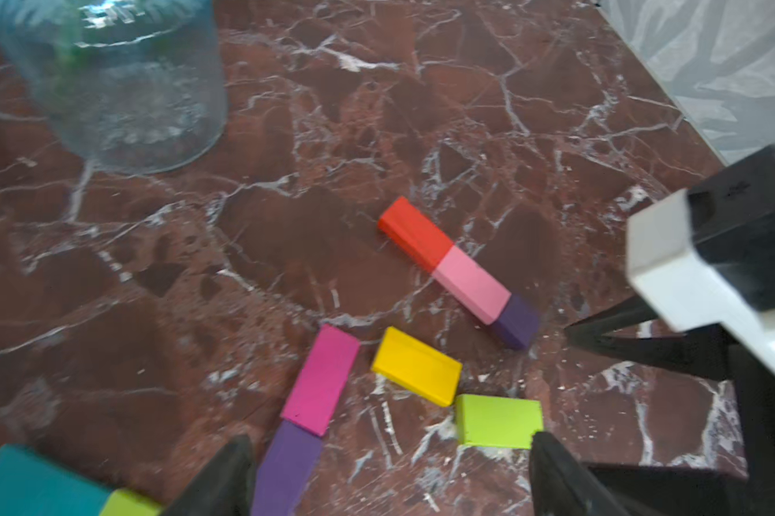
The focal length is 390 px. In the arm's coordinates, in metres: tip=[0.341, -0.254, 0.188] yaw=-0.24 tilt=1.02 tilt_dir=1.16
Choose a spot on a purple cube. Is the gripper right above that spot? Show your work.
Purple cube: at (515, 325)
Where the gripper would land: (319, 468)
Offset right in the image ≈ 0.143 m
Offset up in the image ≈ 0.092 m
Image right, in the arm's axes = (cos(yaw), sin(yaw)) = (cos(-0.24), sin(-0.24)) = (0.971, -0.238)
Image up, in the arm's axes = (-sin(yaw), cos(yaw)) = (0.238, 0.971)
Move = offset right × image right + offset up × image up = 0.143 × (0.971, -0.238) + 0.092 × (0.238, 0.971) = (0.161, 0.055) m
Target = tip + move = (0.341, -0.254) + (0.161, 0.055) = (0.502, -0.199) m
Distance to move = √(0.161² + 0.055²) = 0.170 m
Lined up (within 0.02 m)? 0.170 ≥ 0.02, so no
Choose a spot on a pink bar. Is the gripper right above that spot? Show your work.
Pink bar: at (311, 402)
Where the gripper would land: (319, 468)
Offset right in the image ≈ -0.009 m
Offset up in the image ≈ 0.034 m
Image right, in the arm's axes = (cos(yaw), sin(yaw)) = (cos(-0.24), sin(-0.24)) = (0.971, -0.238)
Image up, in the arm's axes = (-sin(yaw), cos(yaw)) = (0.238, 0.971)
Move = offset right × image right + offset up × image up = -0.009 × (0.971, -0.238) + 0.034 × (0.238, 0.971) = (-0.001, 0.035) m
Target = tip + move = (0.341, -0.254) + (-0.001, 0.035) = (0.340, -0.219) m
Distance to move = √((-0.001)² + 0.035²) = 0.035 m
Lined up (within 0.02 m)? 0.035 ≥ 0.02, so no
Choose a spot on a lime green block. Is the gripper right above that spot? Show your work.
Lime green block: at (496, 421)
Where the gripper would land: (319, 468)
Offset right in the image ≈ 0.118 m
Offset up in the image ≈ 0.027 m
Image right, in the arm's axes = (cos(yaw), sin(yaw)) = (cos(-0.24), sin(-0.24)) = (0.971, -0.238)
Image up, in the arm's axes = (-sin(yaw), cos(yaw)) = (0.238, 0.971)
Move = offset right × image right + offset up × image up = 0.118 × (0.971, -0.238) + 0.027 × (0.238, 0.971) = (0.121, -0.002) m
Target = tip + move = (0.341, -0.254) + (0.121, -0.002) = (0.462, -0.256) m
Distance to move = √(0.121² + (-0.002)²) = 0.121 m
Lined up (within 0.02 m)? 0.121 ≥ 0.02, so no
